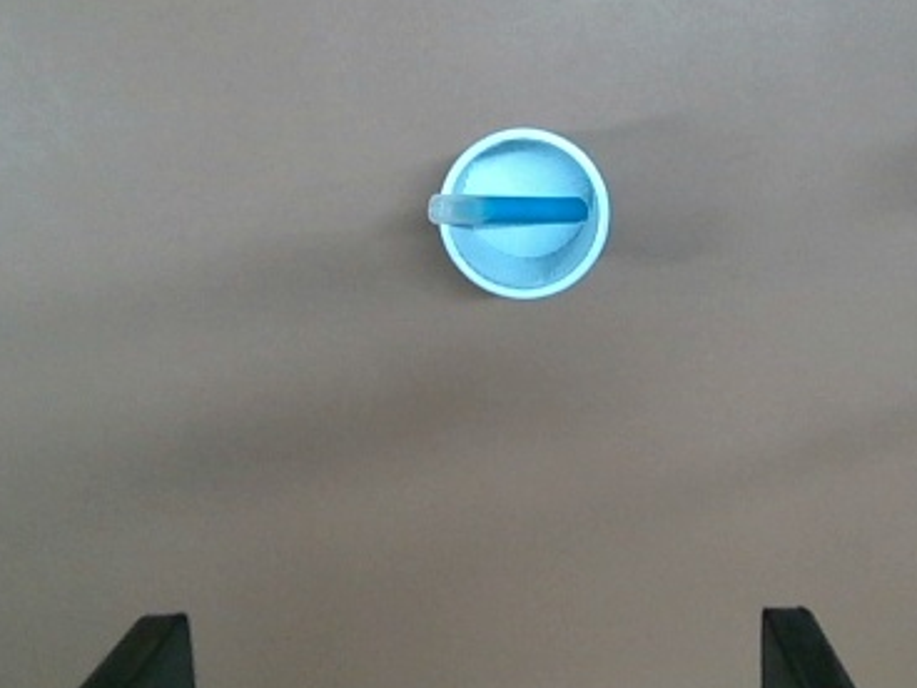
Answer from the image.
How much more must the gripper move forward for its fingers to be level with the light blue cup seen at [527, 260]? Estimated 43.4 cm.
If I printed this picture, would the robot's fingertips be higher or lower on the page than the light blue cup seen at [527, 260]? The robot's fingertips are lower in the picture.
